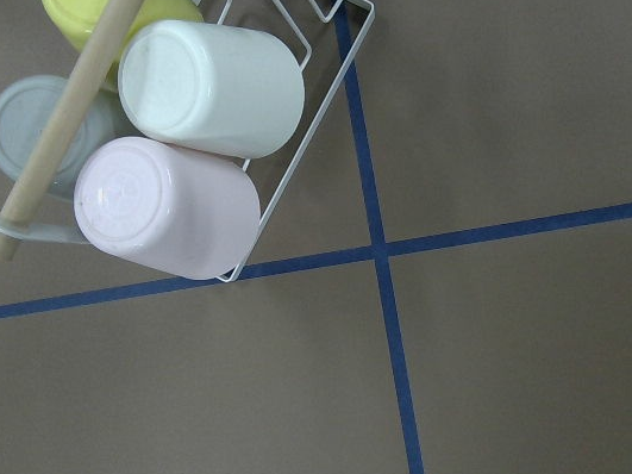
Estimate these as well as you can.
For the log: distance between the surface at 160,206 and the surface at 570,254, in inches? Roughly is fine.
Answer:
11 inches.
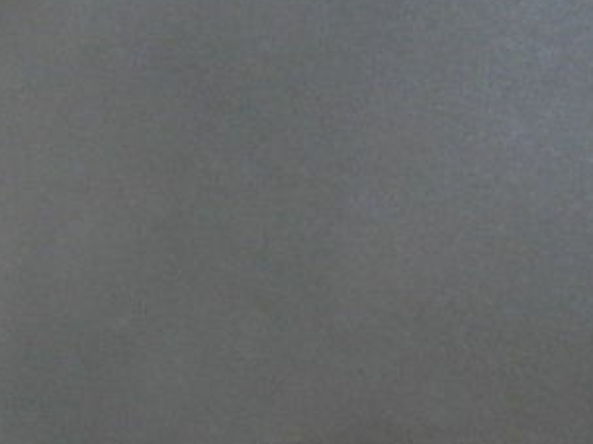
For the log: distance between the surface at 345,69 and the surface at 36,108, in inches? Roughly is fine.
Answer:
3 inches.
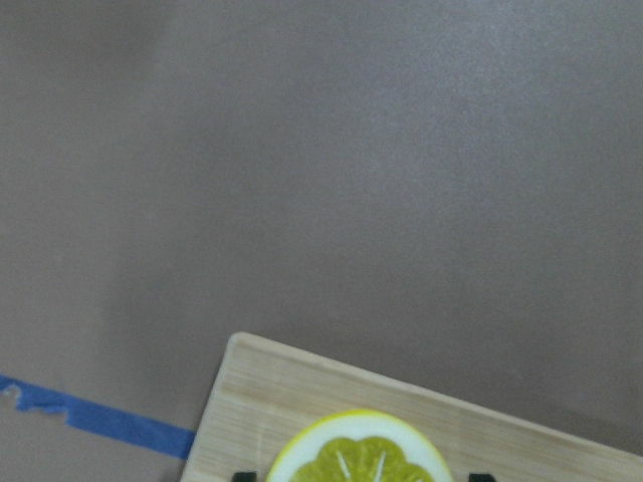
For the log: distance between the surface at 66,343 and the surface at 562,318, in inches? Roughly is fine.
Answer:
8 inches.
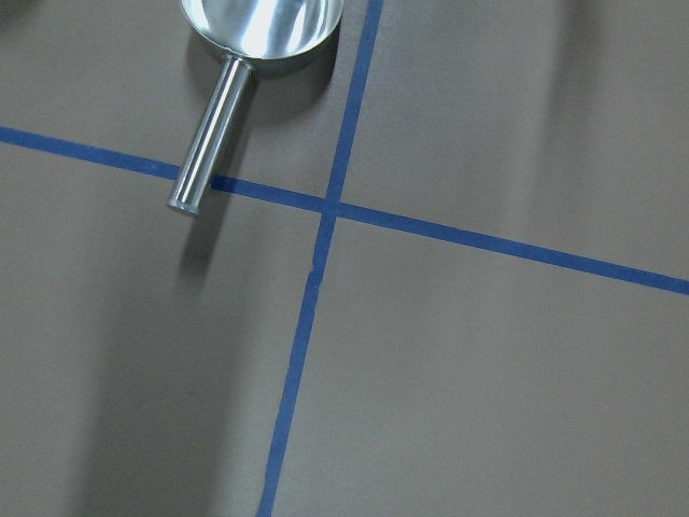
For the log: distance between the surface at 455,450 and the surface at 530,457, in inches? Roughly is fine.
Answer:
2 inches.
